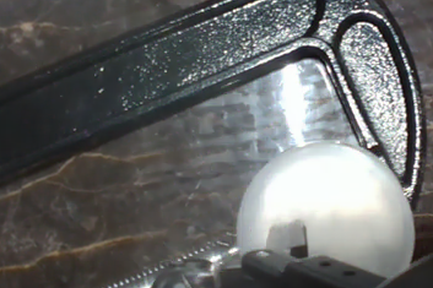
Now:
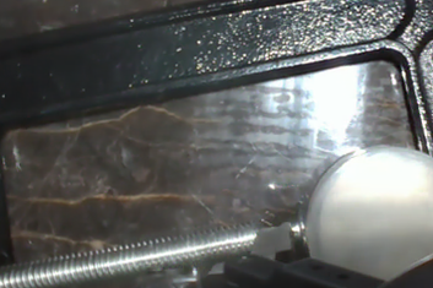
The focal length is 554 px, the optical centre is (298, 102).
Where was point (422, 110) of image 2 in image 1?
[351, 99]
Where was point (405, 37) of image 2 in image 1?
[321, 31]
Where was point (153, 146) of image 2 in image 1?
[97, 192]
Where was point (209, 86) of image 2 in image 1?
[138, 120]
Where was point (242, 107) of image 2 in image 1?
[178, 134]
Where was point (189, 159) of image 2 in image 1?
[135, 198]
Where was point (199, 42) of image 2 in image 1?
[120, 79]
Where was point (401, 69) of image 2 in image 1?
[325, 63]
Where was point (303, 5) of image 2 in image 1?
[216, 21]
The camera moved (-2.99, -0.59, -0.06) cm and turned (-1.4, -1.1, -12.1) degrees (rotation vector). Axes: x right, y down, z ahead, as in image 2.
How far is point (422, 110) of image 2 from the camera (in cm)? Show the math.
In image 1: (351, 99)
Lens distortion: small
Without the rotation = (351, 99) rotated by (1.4, 1.1, 12.1) degrees = (363, 98)
Parallax in x = 363 - 422 = -59 px
Pixels from centre = 363 - 298 = 65 px
Depth = (focal length × move right - pixels from centre × move ahead) / parallax = (554 × (-2.99) - 65 × (-0.06)) / (-59) = (-1656.46 - (-3.9)) / (-59) = -1652.56 / (-59) = 28.0 cm
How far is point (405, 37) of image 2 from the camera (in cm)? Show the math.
In image 1: (321, 31)
Lens distortion: small
Without the rotation = (321, 31) rotated by (1.4, 1.1, 12.1) degrees = (348, 25)
Parallax in x = 348 - 405 = -57 px
Pixels from centre = 348 - 298 = 50 px
Depth = (focal length × move right - pixels from centre × move ahead) / parallax = (554 × (-2.99) - 50 × (-0.06)) / (-57) = (-1656.46 - (-3)) / (-57) = -1653.46 / (-57) = 29.0 cm
